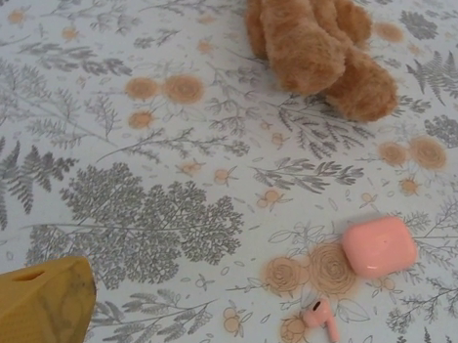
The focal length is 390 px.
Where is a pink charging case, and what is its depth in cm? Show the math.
Location: (380, 248)
Edges: (372, 221), (388, 273)
Size in the image = √((388 − 372)² + (273 − 221)²) = 54 px
True size ≈ 4.2 cm
Distance from the camera = focal length × true size ÷ size in the image = 390 × 4.2 ÷ 54 = 30.3 cm
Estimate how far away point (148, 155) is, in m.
0.337
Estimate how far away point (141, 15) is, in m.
0.440
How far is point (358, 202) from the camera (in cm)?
35.2
